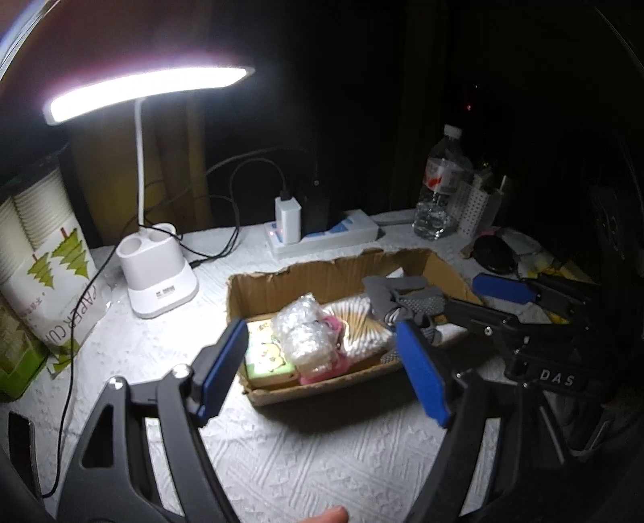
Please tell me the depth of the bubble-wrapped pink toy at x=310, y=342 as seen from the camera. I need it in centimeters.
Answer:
19.1
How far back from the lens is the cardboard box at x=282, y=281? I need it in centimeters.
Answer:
26.5
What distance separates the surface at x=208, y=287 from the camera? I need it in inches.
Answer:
12.3
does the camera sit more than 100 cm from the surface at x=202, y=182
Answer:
No
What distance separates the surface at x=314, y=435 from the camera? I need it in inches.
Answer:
7.3
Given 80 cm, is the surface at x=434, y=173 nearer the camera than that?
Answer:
Yes
